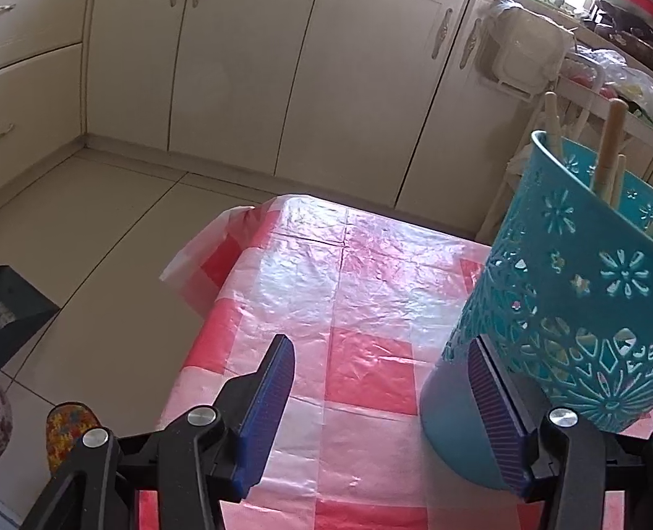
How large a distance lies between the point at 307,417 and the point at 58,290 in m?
0.79

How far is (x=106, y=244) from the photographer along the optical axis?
33.44 inches

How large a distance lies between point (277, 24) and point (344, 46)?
0.19 m

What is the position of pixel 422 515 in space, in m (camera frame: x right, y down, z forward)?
(0.042, 0.125, 0.154)

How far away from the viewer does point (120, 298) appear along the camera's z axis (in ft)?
2.44

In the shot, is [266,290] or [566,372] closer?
[566,372]

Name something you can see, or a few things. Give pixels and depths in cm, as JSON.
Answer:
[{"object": "teal cut-out plastic basket", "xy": [598, 290], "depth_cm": 9.4}]

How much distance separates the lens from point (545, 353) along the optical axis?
117mm

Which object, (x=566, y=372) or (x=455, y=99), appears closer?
(x=566, y=372)

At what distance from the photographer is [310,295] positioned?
26.0 cm

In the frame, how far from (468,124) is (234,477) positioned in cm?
102.9

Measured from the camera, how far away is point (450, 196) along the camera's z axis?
1.06 metres

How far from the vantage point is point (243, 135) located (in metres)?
1.05

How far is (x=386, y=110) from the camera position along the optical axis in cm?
94.4

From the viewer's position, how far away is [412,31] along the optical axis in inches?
31.57

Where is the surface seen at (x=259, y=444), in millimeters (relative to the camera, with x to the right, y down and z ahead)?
(-17, 43, 84)

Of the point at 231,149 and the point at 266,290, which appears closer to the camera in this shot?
the point at 266,290

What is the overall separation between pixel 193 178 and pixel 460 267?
3.382 ft
